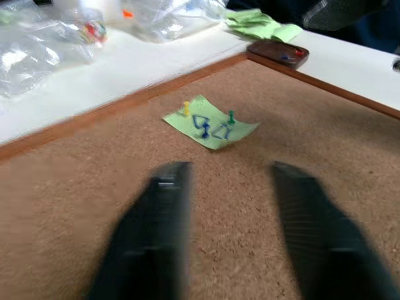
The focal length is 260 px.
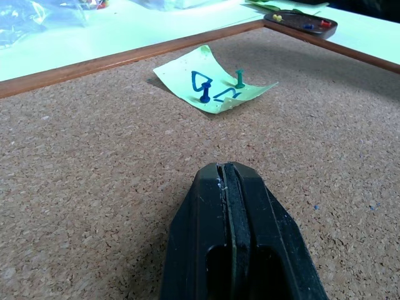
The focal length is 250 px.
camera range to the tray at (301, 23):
330 millimeters.
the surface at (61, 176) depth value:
113 millimeters.
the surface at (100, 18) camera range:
316 millimeters.
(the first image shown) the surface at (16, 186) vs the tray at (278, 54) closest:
The surface at (16, 186).
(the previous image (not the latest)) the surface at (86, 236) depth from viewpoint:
153 millimeters.
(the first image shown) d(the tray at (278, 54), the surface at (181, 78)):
181 millimeters.
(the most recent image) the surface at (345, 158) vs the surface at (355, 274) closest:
The surface at (355, 274).
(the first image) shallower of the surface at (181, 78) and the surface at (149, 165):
The surface at (149, 165).
